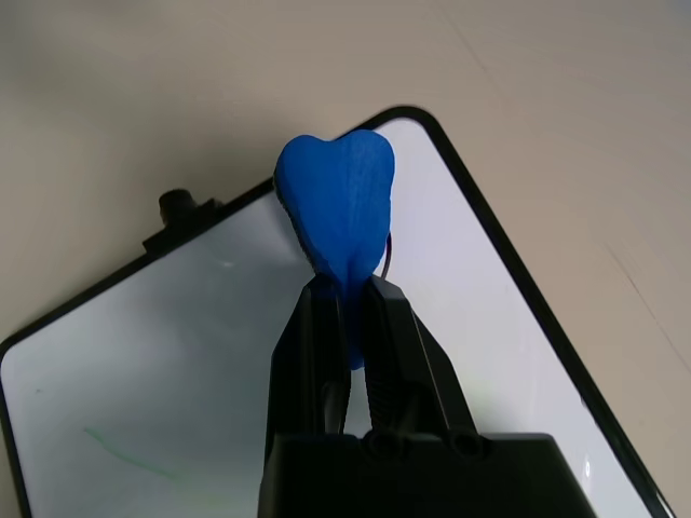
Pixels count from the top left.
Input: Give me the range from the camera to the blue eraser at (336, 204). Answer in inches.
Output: Close to 5.3 in.
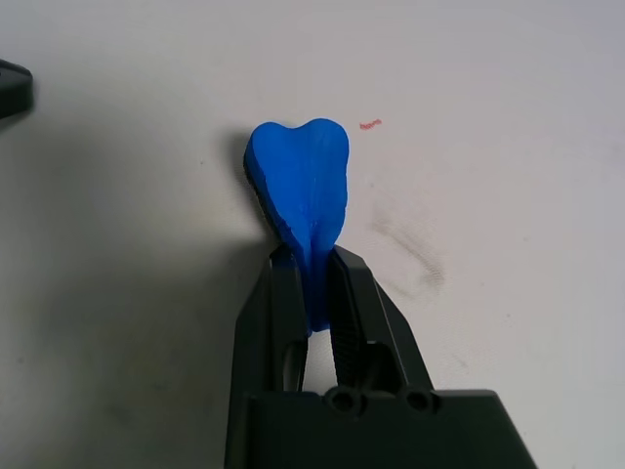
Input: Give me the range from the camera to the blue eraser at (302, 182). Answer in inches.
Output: Close to 5.3 in.
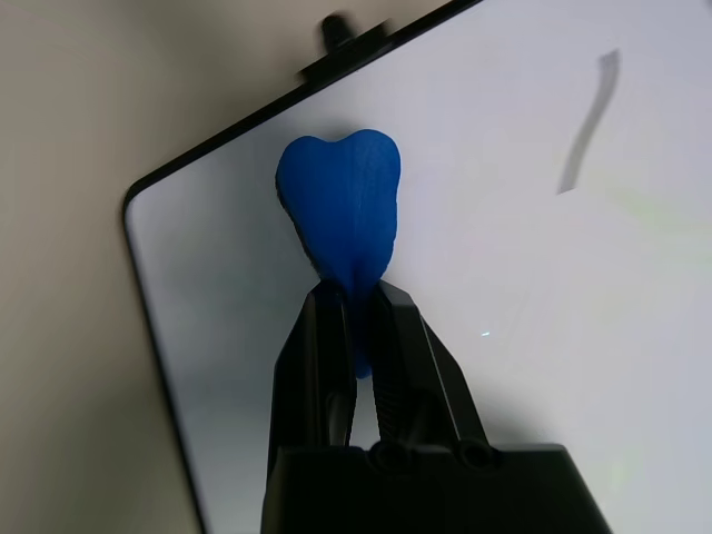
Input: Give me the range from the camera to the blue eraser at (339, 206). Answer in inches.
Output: Close to 5.3 in.
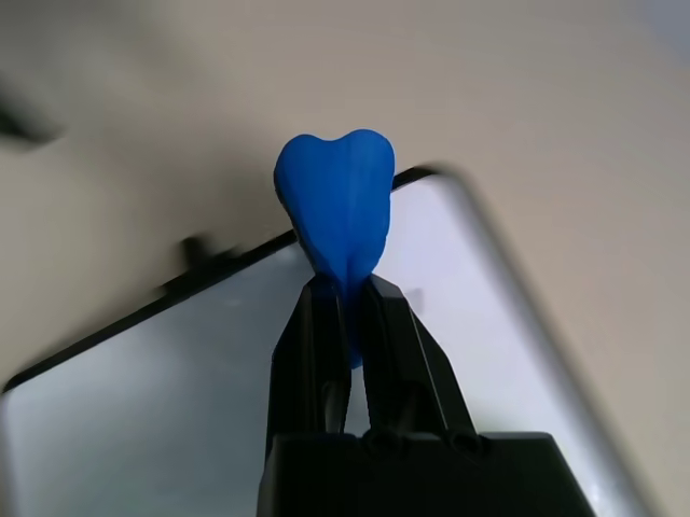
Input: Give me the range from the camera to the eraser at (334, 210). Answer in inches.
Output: Close to 5.3 in.
